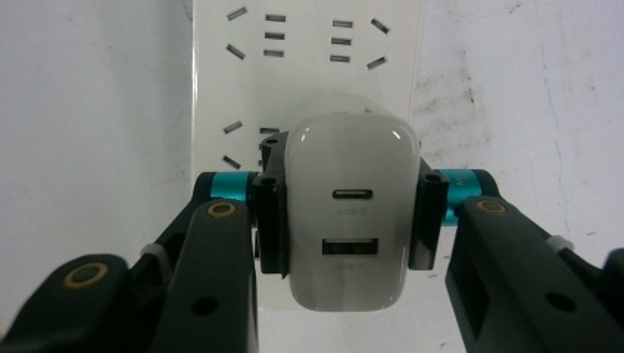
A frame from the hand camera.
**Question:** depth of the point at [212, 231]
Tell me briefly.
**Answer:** Along the camera's viewing axis, the point at [212, 231] is 6.7 cm out.

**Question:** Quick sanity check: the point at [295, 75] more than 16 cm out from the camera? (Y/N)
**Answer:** N.

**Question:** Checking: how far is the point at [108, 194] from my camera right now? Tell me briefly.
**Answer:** Relative to the camera, the point at [108, 194] sits at a depth of 15.6 cm.

